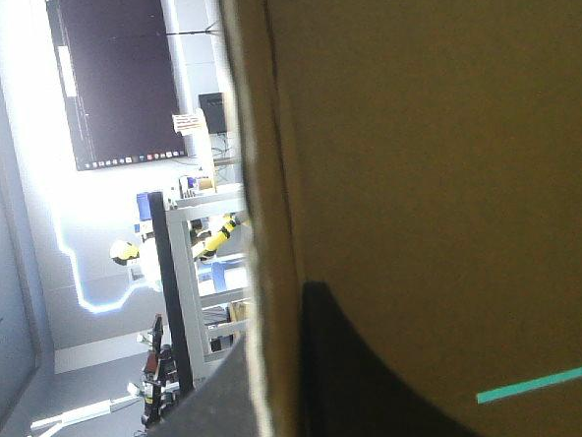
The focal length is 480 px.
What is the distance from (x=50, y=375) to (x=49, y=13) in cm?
366.6

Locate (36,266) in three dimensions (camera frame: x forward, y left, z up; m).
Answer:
(5.205, 2.670, -0.497)

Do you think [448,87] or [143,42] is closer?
[448,87]

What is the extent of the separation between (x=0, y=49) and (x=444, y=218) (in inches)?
220.65

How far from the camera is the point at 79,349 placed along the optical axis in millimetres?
5471

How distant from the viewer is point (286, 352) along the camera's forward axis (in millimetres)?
90

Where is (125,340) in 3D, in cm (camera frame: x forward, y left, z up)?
(554.8, 184.6, -135.1)

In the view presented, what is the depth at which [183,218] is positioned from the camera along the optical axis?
5.573 feet

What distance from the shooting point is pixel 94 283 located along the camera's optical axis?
5.36 meters

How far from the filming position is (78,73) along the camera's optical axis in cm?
477.9

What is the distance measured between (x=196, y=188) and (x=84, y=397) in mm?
2830

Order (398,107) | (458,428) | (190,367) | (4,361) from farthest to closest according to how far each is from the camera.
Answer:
(4,361), (190,367), (398,107), (458,428)

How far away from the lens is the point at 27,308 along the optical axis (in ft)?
16.68

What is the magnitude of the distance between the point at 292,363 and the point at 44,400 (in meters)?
5.68

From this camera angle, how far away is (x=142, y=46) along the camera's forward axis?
4.86 meters

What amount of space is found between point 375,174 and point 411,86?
0.103ft

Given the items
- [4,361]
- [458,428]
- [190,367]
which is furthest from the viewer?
[4,361]

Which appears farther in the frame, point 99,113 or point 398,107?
point 99,113

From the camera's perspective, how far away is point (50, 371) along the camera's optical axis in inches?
207.64

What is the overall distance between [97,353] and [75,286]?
799 millimetres

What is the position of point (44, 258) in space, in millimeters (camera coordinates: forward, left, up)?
(5194, 2585, -414)

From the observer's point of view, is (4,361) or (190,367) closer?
(190,367)

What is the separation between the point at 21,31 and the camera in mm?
4699
